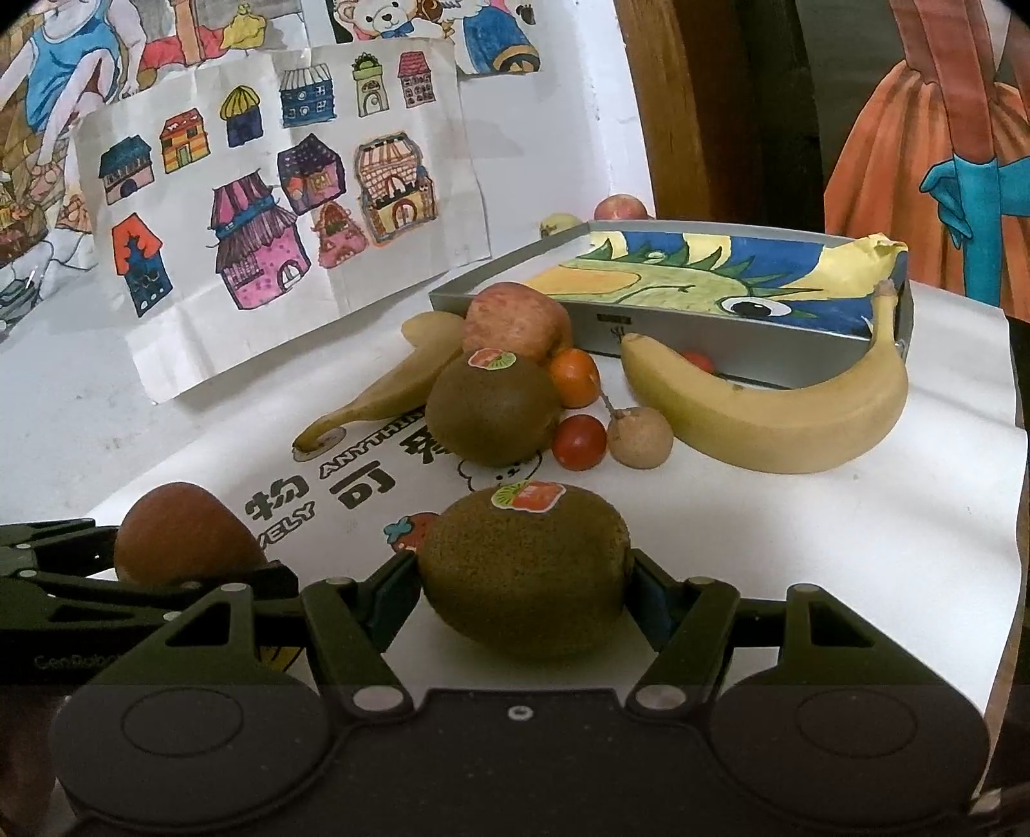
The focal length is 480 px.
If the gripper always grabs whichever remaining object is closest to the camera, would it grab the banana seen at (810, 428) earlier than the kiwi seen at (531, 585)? no
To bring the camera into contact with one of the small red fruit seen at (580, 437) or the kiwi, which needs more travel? the small red fruit
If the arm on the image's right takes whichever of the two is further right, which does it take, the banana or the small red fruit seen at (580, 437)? the banana
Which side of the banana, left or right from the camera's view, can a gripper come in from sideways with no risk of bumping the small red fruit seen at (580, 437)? right
